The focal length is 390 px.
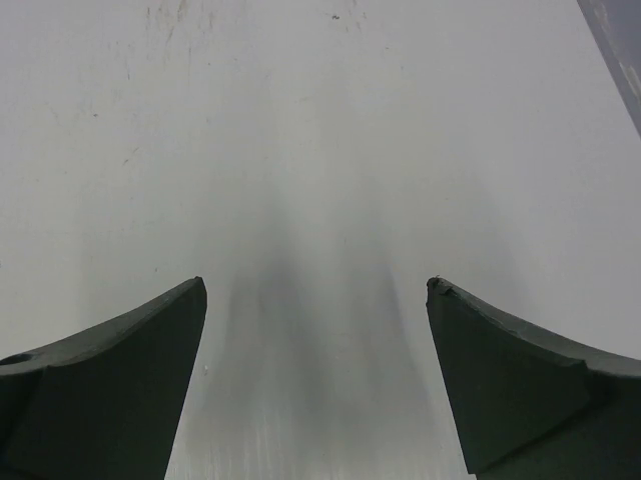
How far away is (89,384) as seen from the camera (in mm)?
74

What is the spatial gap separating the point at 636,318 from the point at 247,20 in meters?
0.276

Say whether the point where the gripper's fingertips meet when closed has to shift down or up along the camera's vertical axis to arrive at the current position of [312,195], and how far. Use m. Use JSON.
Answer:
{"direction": "up", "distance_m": 0.041}

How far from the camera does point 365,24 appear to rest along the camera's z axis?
24.7 cm

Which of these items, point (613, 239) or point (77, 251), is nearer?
point (77, 251)

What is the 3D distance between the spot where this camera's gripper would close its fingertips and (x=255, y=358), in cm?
5.1

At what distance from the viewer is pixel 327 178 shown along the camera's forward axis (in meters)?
0.207

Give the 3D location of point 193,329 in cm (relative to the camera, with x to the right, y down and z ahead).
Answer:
(-4.4, 3.1, 13.5)

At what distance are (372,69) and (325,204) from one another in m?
0.096

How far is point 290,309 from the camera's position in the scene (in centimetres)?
18.2

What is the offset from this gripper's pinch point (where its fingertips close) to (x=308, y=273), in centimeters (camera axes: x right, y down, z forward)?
(-0.4, -0.1, 4.0)

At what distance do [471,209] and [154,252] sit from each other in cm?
16.4

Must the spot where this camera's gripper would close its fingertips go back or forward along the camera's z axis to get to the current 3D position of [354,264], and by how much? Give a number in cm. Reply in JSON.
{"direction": "forward", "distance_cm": 4.4}

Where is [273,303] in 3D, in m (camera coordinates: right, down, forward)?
(-0.022, 0.029, 0.183)

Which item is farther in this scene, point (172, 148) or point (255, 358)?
point (172, 148)

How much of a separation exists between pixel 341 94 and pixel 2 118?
0.177m

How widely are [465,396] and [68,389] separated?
0.321 feet

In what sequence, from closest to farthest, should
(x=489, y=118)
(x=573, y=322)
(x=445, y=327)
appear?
(x=445, y=327), (x=573, y=322), (x=489, y=118)

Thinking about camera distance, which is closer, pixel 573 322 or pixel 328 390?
pixel 328 390

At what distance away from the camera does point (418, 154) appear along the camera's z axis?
0.219 m

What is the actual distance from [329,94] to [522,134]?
0.389ft

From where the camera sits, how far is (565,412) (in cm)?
6.6

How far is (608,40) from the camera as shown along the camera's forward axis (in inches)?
10.77

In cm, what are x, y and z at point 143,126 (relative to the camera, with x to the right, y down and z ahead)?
(-9.3, -6.0, 20.4)

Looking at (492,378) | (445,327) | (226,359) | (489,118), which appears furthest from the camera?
(489,118)

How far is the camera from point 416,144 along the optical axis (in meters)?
0.222

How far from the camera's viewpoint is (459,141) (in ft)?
0.741
